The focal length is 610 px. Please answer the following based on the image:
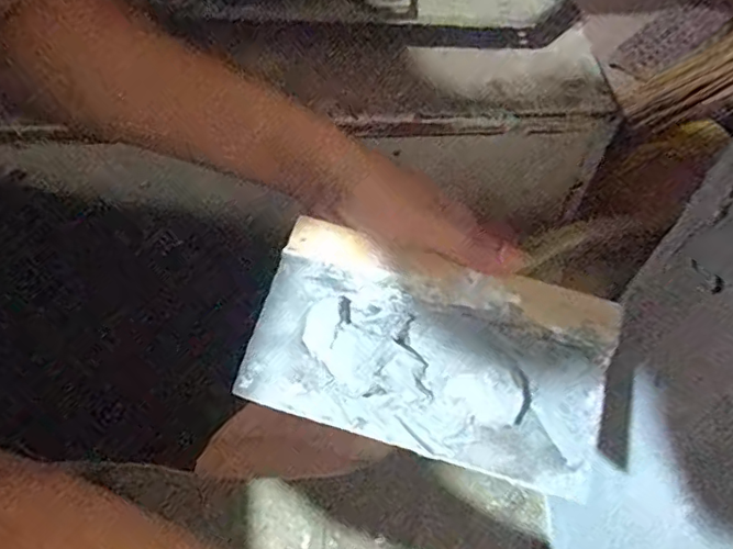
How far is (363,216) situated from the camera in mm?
384

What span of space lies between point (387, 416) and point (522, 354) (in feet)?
0.28

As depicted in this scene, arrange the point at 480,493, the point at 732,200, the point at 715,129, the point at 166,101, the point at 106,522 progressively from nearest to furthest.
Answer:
the point at 106,522 < the point at 732,200 < the point at 166,101 < the point at 715,129 < the point at 480,493

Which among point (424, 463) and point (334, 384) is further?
point (424, 463)

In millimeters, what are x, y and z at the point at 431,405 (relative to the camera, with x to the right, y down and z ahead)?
(36, 72, 335)

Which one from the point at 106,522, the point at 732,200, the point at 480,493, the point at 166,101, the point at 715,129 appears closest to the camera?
the point at 106,522

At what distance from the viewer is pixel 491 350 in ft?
1.15

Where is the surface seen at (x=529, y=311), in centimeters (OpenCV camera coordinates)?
(9.5, 2.2, 35.6)

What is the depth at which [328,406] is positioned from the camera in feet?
1.10

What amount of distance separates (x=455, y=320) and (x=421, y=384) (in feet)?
0.15

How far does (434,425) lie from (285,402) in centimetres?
8.3

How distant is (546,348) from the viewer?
0.35m

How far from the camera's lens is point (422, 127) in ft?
1.57

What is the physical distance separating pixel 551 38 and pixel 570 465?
1.131 feet

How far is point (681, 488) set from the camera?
0.39m

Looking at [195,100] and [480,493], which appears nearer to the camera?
[195,100]

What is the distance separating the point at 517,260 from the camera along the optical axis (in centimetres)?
36.3

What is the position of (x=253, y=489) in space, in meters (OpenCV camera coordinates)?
(-0.122, 0.233, 0.661)

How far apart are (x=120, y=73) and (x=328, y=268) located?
184 mm

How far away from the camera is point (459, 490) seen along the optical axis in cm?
68.7

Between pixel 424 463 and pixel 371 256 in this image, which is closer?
pixel 371 256

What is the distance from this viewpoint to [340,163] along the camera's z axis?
15.11 inches

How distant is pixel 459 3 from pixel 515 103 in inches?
3.58
